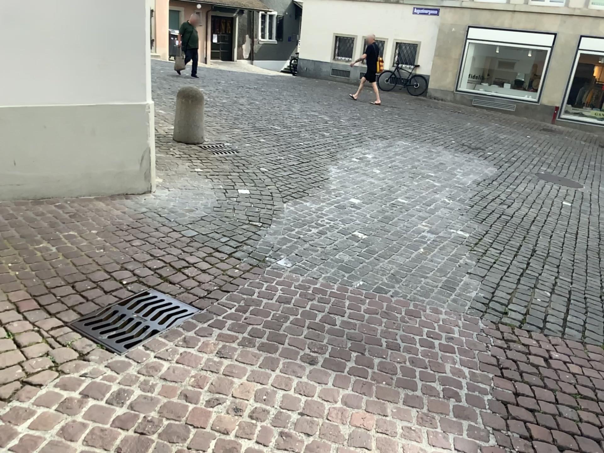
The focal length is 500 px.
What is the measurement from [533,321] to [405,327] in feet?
3.24

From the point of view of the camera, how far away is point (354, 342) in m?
2.61

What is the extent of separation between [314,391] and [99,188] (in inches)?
107

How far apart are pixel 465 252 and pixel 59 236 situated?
10.3ft

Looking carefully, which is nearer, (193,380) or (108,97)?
(193,380)

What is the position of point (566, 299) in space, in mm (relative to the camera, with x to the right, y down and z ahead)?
(1972, 534, 3664)

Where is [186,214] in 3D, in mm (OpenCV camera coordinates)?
(-889, -97, 4016)

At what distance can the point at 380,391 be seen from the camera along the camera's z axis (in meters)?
2.24

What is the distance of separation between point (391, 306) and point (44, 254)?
2.11 meters

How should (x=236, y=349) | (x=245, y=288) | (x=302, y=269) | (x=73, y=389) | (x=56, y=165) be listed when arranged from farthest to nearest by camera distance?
(x=56, y=165) → (x=302, y=269) → (x=245, y=288) → (x=236, y=349) → (x=73, y=389)

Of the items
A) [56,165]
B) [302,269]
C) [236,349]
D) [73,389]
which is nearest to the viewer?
[73,389]

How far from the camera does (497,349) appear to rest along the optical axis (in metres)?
2.78

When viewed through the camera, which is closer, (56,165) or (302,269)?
(302,269)

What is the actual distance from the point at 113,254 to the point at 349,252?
1699 mm

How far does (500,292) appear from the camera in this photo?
357cm

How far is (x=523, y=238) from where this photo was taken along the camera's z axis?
493 cm

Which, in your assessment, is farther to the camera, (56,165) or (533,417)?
(56,165)

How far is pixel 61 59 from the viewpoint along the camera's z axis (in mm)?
3568

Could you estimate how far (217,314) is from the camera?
105 inches

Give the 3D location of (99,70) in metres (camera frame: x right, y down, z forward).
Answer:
(-1.49, -1.17, 3.75)

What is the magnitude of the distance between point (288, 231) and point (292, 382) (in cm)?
195

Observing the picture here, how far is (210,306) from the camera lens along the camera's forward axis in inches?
108

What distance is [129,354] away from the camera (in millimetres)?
2252
